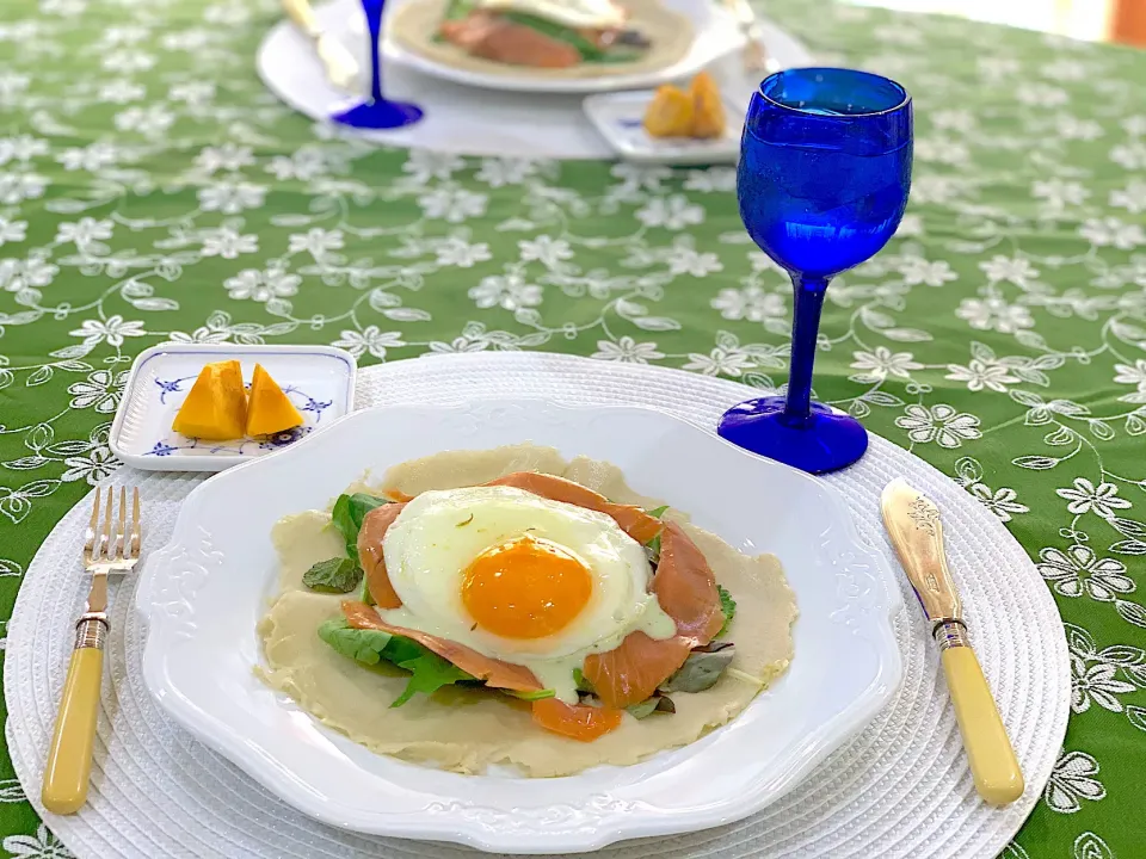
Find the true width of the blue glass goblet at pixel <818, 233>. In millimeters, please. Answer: It's about 60 millimeters across.
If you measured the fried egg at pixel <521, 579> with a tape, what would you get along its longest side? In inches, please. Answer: Best guess, 4.1 inches.
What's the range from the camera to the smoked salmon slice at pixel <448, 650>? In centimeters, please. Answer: Estimated at 61.4 centimeters.
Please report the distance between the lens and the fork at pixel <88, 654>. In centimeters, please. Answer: Roughly 64.3 centimeters.
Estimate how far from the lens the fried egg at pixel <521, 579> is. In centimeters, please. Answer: The depth is 62.4 centimeters.
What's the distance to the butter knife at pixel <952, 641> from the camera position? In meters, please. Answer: Approximately 0.666 meters.
